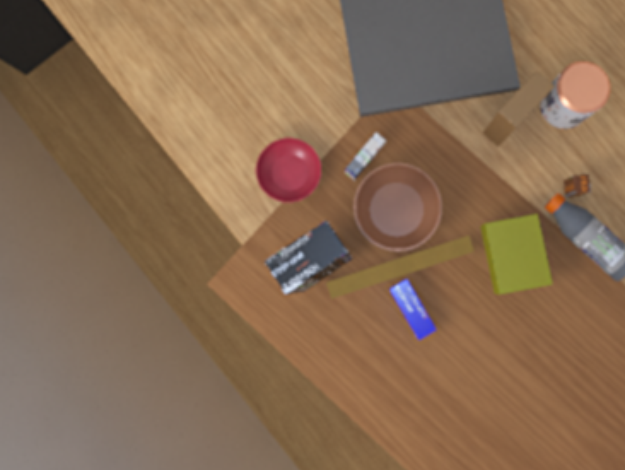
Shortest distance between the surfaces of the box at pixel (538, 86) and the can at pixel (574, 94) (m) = 0.013
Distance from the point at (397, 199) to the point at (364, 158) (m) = 0.078
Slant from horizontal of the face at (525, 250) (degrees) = 0
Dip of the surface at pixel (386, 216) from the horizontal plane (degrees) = 0
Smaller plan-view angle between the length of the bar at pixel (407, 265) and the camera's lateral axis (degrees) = 18
